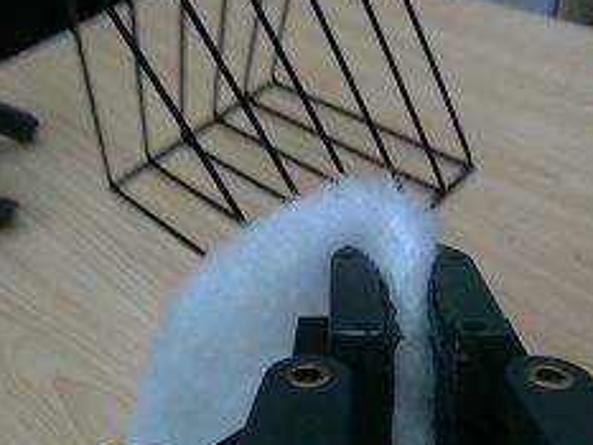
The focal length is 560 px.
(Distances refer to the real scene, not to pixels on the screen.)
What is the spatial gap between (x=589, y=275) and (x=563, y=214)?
0.05m

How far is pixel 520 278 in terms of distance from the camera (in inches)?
11.39

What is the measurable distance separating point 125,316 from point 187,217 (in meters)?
0.08

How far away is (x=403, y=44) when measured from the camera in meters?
0.48

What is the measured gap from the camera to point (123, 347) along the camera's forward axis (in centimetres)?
30.3

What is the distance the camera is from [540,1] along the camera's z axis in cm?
140.0

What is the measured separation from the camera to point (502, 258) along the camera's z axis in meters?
0.30

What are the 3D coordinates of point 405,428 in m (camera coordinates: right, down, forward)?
(0.018, 0.034, 0.088)

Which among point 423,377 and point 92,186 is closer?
point 423,377

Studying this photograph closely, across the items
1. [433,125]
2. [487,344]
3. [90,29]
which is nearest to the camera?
[487,344]

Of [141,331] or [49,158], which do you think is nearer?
[141,331]

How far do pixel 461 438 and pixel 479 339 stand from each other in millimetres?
15

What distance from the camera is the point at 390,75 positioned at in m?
0.45

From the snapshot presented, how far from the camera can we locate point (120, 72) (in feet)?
1.70

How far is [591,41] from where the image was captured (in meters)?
0.44

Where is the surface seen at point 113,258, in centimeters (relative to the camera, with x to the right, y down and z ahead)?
(-11.2, 2.3, 35.4)

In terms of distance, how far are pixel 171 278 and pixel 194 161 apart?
0.11 meters

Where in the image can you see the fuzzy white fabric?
[321, 253]
